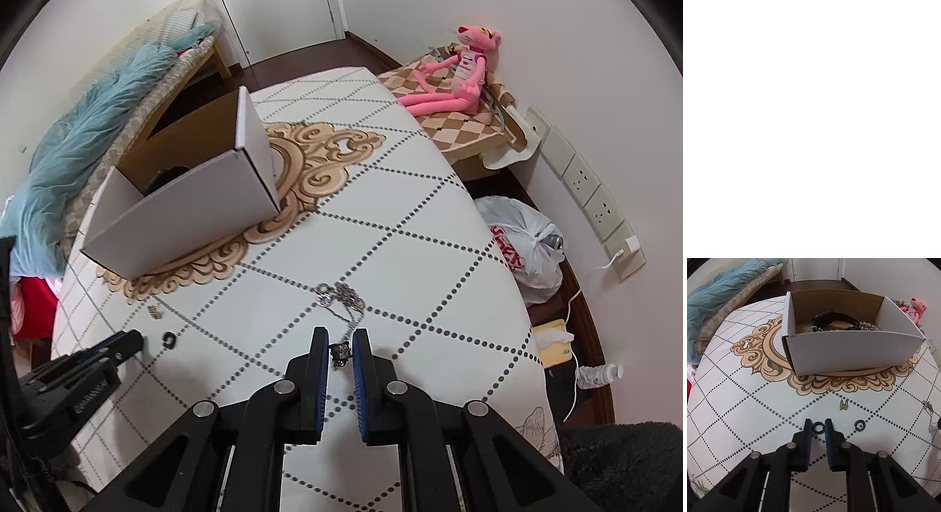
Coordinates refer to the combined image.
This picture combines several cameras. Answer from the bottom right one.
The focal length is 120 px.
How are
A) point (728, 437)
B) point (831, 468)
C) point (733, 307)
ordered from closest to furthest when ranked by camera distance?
point (831, 468) → point (728, 437) → point (733, 307)

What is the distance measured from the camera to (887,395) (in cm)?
14.2

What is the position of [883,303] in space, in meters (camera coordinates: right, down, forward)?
(0.130, -0.158, 0.161)

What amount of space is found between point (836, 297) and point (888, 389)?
16.9 centimetres

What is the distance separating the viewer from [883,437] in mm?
119

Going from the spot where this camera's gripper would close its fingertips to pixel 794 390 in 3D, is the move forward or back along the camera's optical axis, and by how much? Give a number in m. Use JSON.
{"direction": "forward", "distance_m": 0.021}

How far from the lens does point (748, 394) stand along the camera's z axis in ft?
0.49

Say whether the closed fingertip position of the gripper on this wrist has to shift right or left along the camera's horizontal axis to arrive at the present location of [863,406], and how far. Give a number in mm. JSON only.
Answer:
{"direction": "right", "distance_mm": 58}

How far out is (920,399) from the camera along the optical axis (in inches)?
5.39

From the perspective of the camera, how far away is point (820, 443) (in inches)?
4.74

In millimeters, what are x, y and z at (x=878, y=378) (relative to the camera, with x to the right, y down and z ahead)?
(93, -10, 154)

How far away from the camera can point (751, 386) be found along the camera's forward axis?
0.504 feet

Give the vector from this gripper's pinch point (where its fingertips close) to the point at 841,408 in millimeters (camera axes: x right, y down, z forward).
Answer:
(29, -13, 8)

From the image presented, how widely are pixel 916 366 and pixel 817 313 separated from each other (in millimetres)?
212

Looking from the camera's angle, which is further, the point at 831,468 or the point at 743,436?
the point at 743,436

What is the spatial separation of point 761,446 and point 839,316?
0.23m

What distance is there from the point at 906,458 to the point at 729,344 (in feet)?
1.21

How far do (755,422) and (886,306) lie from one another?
0.28 metres

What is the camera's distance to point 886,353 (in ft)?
0.42

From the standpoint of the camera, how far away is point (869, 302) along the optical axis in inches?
6.60

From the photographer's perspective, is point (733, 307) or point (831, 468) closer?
point (831, 468)

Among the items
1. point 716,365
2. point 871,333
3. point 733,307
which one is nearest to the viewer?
point 871,333

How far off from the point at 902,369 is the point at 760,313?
0.33 meters

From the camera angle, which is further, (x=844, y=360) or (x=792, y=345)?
(x=844, y=360)

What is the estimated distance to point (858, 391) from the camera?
0.15 meters

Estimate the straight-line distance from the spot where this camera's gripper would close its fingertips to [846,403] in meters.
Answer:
0.04

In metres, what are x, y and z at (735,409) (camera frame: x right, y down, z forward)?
(-0.110, 0.032, 0.139)
